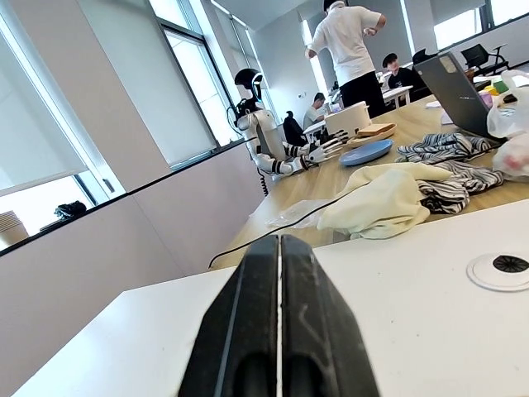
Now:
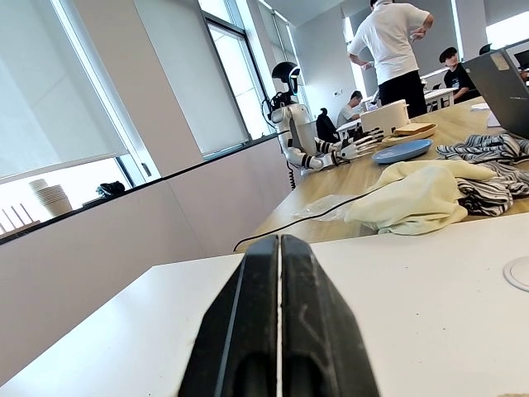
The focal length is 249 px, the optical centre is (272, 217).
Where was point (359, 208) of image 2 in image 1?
[331, 215]
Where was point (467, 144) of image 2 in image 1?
[424, 143]
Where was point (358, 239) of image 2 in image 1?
[332, 246]
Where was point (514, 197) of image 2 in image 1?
[470, 194]
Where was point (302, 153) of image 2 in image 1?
[272, 159]
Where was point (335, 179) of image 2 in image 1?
[305, 183]
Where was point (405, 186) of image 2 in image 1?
[371, 191]
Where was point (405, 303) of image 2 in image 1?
[381, 310]
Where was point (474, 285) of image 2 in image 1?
[442, 287]
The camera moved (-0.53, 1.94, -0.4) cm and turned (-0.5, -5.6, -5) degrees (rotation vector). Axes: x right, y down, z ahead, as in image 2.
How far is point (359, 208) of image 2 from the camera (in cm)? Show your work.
In image 1: (331, 215)
Lens distortion: small
With the camera's turn undone = (331, 215) rotated by (0.5, 5.6, 5) degrees = (357, 219)
Parallax in y = 219 - 208 = 11 px
Pixels from centre = 219 - 217 = 2 px
Depth = (focal length * move down - pixels from centre * move ahead) / parallax = (249 * 1.94 - 2 * (-0.4)) / 11 = (483.06 - (-0.8)) / 11 = 483.86 / 11 = 44.0 cm
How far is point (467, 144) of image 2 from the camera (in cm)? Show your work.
In image 1: (424, 143)
Lens distortion: small
With the camera's turn undone = (424, 143) rotated by (0.5, 5.6, 5) degrees = (467, 151)
Parallax in y = 151 - 144 = 7 px, too small to triangulate
Estimated depth ~ 64.2 cm
